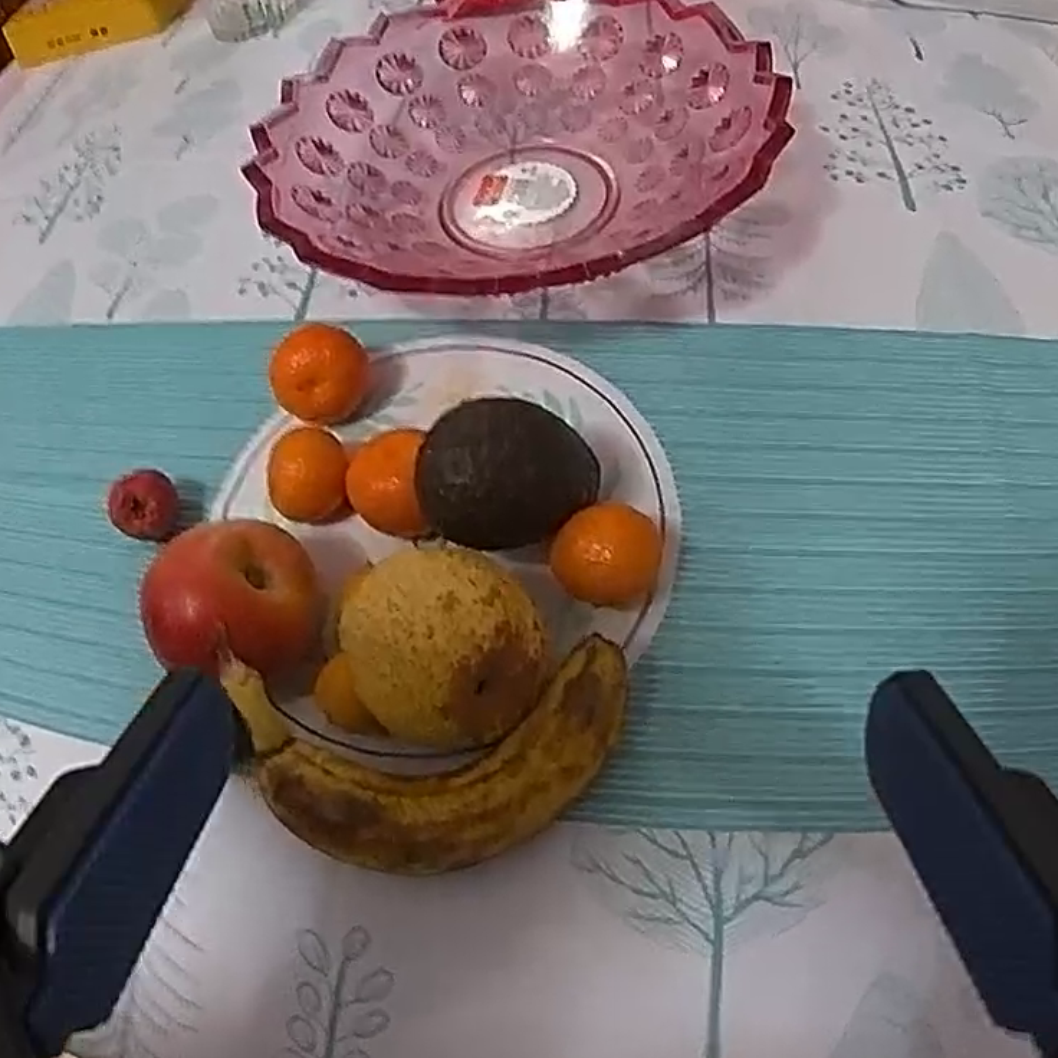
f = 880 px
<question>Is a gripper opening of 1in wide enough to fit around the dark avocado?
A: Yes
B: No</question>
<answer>B</answer>
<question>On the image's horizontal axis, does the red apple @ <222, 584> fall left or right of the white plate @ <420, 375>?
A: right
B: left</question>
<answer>B</answer>
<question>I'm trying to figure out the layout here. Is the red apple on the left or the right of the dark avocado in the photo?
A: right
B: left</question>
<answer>B</answer>
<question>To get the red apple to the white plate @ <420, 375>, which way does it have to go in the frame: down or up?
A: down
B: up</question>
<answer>B</answer>
